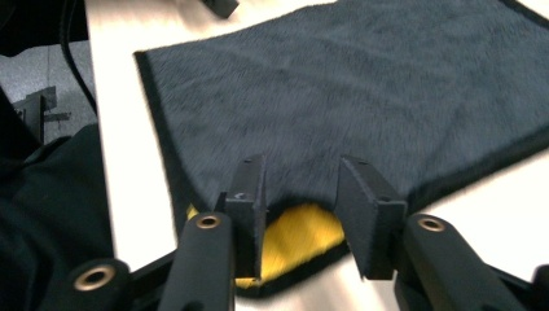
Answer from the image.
From where this photo was taken, how far away is the spot at [215, 66]? I need it in cm. No need to be exact. Spell it out.
Twenty-two centimetres.
Tell which is farther away: the spot at [276, 263] or the spot at [215, 114].
The spot at [215, 114].
If you stretched a string from the spot at [325, 38] straight to the spot at [137, 180], how long would it be? I need it in cm. No need to be exact. Spell it out.
Seventeen centimetres.
In this picture, how far from the camera is the spot at [325, 38]? I need it in cm. No need to be exact. Spell it out.
Twenty-two centimetres.
How far apart, point to point, are the spot at [276, 263] and the spot at [61, 209]? I need it in cm. No need to be exact. Spell it out.
Twenty-three centimetres.
Estimate the distance between the camera and the spot at [301, 156]. I need it in cm. No need to be exact. Spell it out.
Seventeen centimetres.
Can you tell how far the spot at [61, 209] is from the camera? I need it in cm. No need to be exact. Spell it out.
Twenty-six centimetres.
